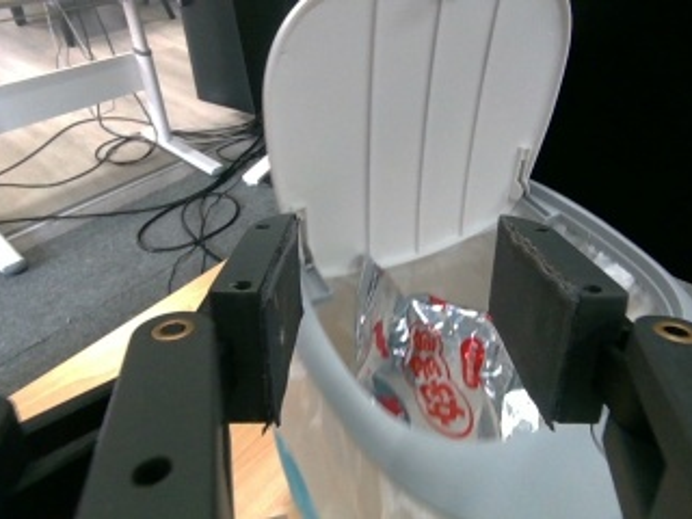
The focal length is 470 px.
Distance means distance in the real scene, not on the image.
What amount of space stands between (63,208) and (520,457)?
189.1 centimetres

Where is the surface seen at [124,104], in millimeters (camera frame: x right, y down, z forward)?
(-1068, -748, 2307)

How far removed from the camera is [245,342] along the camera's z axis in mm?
82

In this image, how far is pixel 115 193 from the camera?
1.777m

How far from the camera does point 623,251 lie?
248 millimetres

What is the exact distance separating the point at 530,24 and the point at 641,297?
0.149m

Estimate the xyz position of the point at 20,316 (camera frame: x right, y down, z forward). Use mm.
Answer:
(-903, 159, 1338)

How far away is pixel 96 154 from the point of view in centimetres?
198.0

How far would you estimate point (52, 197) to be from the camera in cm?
174.6

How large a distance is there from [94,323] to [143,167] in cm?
81.0

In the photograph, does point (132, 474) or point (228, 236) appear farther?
point (228, 236)

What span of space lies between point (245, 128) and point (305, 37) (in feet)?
6.825

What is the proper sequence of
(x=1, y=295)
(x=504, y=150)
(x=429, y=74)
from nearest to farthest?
1. (x=429, y=74)
2. (x=504, y=150)
3. (x=1, y=295)

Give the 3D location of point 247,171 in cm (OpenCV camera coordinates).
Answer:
(-38.8, -34.9, 188.6)

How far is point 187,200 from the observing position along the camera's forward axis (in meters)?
1.748

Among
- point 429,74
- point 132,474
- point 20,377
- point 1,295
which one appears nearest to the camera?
point 132,474

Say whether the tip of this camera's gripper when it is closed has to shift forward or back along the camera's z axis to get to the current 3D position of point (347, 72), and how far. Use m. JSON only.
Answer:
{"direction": "forward", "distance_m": 0.087}

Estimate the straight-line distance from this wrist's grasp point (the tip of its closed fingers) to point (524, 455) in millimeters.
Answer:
102

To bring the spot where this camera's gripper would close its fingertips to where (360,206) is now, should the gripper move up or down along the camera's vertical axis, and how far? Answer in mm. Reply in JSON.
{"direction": "up", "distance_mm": 22}

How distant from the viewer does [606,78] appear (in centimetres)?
63.3

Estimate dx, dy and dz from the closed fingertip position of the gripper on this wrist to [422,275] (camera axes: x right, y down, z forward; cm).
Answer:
(3.7, 1.4, 17.6)

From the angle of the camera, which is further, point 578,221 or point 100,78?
point 100,78

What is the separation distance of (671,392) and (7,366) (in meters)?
1.483

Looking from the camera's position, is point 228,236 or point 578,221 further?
point 228,236

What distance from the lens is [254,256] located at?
0.303 feet

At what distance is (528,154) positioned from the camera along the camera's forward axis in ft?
0.905

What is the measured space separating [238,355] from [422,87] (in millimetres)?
175
